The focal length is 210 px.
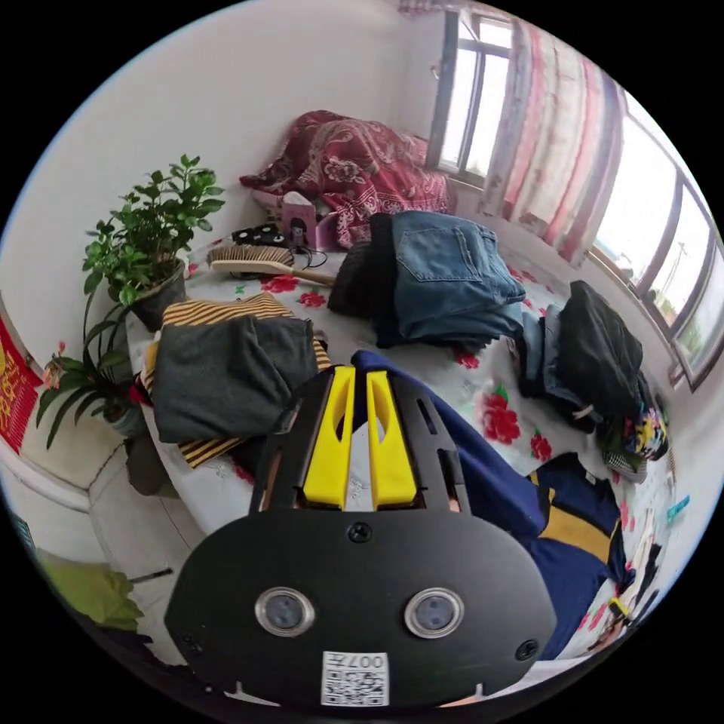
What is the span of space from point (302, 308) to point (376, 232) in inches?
13.81

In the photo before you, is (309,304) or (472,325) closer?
(472,325)

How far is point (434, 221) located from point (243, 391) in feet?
1.933

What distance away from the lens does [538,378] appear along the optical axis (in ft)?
1.634

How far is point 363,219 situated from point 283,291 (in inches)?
21.13

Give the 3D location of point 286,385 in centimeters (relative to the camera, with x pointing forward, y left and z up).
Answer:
(37.8, 14.6, -3.1)

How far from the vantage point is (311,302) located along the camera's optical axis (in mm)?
704

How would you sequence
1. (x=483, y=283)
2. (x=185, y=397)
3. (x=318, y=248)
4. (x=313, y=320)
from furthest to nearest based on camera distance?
(x=318, y=248) > (x=313, y=320) > (x=483, y=283) > (x=185, y=397)

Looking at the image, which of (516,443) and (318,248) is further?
(318,248)

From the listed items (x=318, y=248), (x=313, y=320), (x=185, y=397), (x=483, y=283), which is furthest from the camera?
(x=318, y=248)

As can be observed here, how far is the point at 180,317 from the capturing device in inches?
14.07

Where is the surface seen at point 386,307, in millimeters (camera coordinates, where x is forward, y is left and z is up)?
(486, -51, 143)

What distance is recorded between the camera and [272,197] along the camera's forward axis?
0.821m

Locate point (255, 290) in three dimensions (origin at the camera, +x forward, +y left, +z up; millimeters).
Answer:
(740, 432, 305)

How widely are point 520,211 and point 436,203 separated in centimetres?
65.4

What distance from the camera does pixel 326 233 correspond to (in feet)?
2.789

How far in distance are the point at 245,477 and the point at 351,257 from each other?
648mm

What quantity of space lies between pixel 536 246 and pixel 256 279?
1.815m

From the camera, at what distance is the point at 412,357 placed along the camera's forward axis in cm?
61.4

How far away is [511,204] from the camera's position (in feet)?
3.463

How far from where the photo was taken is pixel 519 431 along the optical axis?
50.2 centimetres

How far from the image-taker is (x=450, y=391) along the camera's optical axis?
0.557 metres

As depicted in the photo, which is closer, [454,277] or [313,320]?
[454,277]
